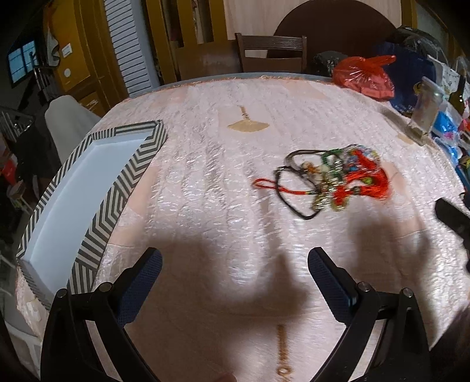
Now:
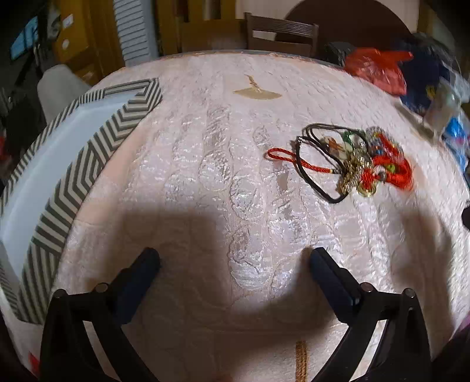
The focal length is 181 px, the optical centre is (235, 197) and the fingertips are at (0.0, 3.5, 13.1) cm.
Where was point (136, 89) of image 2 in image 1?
[144, 129]
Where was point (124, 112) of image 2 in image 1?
[139, 155]
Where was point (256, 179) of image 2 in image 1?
[245, 207]
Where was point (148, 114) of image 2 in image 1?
[157, 153]
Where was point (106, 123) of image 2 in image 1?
[126, 167]
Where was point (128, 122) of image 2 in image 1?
[142, 163]
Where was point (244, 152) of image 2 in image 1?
[237, 185]
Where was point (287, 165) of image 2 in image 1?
[269, 191]
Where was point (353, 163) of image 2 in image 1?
[327, 183]
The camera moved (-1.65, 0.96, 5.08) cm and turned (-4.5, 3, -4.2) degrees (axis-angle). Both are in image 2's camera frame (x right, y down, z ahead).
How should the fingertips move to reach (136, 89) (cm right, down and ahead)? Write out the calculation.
In image 1: (144, 129)
Lens distortion: too large to triangulate
Depth by eye ≈ 21.3 cm
Right of the camera ≈ -15.4 cm
Down from the camera ≈ -16.9 cm
From the fingertips = (right, down, depth) − fingertips = (-15.4, -16.9, 21.3) − (0.0, 3.5, 13.1) = (-15.4, -20.4, 8.2) cm
Is that point where the fingertips would close? no
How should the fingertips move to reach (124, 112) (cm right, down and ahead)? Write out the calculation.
In image 1: (139, 155)
Lens distortion: too large to triangulate
Depth by eye ≈ 15.9 cm
Right of the camera ≈ -12.5 cm
Down from the camera ≈ -9.6 cm
From the fingertips = (right, down, depth) − fingertips = (-12.5, -9.6, 15.9) − (0.0, 3.5, 13.1) = (-12.5, -13.1, 2.8) cm
Is that point where the fingertips would close? no
